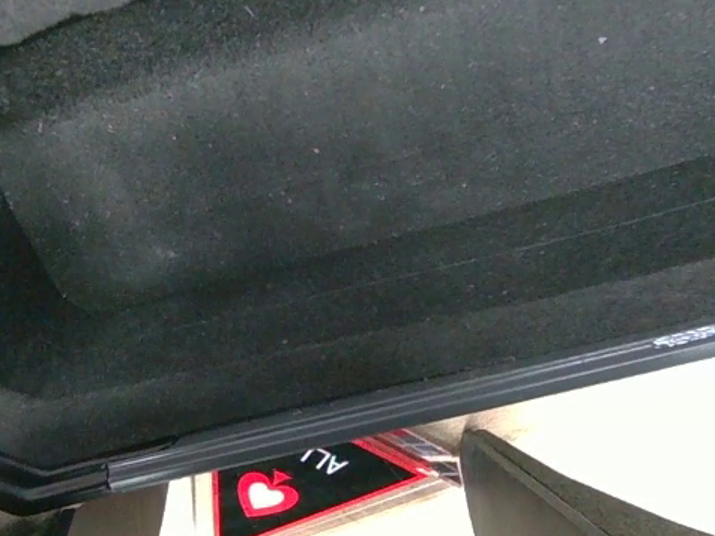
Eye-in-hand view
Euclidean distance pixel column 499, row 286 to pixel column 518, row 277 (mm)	3
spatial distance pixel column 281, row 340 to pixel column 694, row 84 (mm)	64
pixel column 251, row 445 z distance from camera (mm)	83
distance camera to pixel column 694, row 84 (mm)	88
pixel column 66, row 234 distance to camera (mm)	94
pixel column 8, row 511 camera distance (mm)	86
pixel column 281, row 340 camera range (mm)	82
